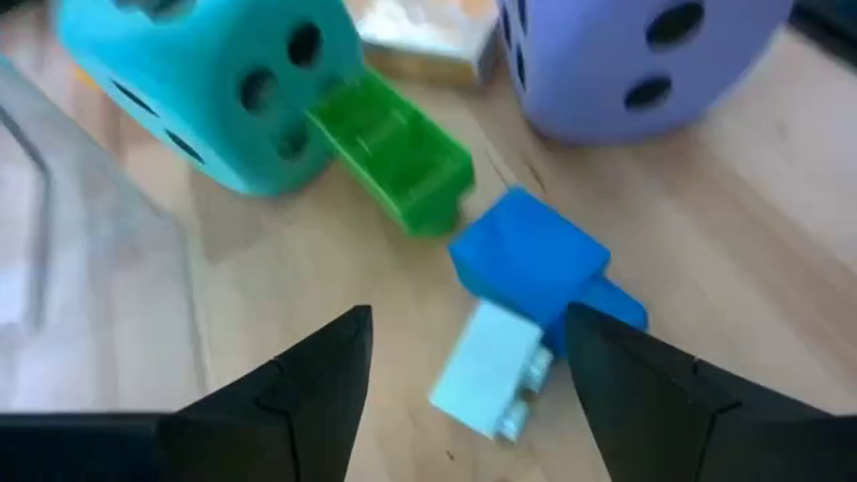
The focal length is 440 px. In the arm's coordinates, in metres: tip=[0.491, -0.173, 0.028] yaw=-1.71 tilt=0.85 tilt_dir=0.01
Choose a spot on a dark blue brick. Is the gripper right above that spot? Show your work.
Dark blue brick: at (526, 261)
Going straight down, the gripper lands at: (475, 333)
Error right in the picture ≈ 0.015 m
Error up in the picture ≈ 0.020 m
Picture right, in the arm's axes = (cos(yaw), sin(yaw)) = (cos(-1.71), sin(-1.71)) = (-0.139, -0.990)
Picture up, in the arm's axes = (-sin(yaw), cos(yaw)) = (0.990, -0.139)
Move = error right · picture right + error up · picture up = 0.015 · (-0.139, -0.990) + 0.020 · (0.990, -0.139) = (0.018, -0.018) m
New position = tip + move = (0.491, -0.173) + (0.018, -0.018) = (0.509, -0.191) m
Length of the move = √(0.018² + (-0.018)²) = 0.025 m
Lined up (within 0.02 m)? 0.025 ≥ 0.02, so no
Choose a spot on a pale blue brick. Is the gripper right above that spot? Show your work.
Pale blue brick: at (489, 371)
Going straight down, the gripper lands at: (475, 333)
Error right in the picture ≈ 0.003 m
Error up in the picture ≈ -0.011 m
Picture right, in the arm's axes = (cos(yaw), sin(yaw)) = (cos(-1.71), sin(-1.71)) = (-0.139, -0.990)
Picture up, in the arm's axes = (-sin(yaw), cos(yaw)) = (0.990, -0.139)
Move = error right · picture right + error up · picture up = 0.003 · (-0.139, -0.990) + (-0.011) · (0.990, -0.139) = (-0.011, -0.001) m
New position = tip + move = (0.491, -0.173) + (-0.011, -0.001) = (0.480, -0.174) m
Length of the move = √((-0.011)² + (-0.001)²) = 0.011 m
Lined up (within 0.02 m)? 0.011 < 0.02, so yes
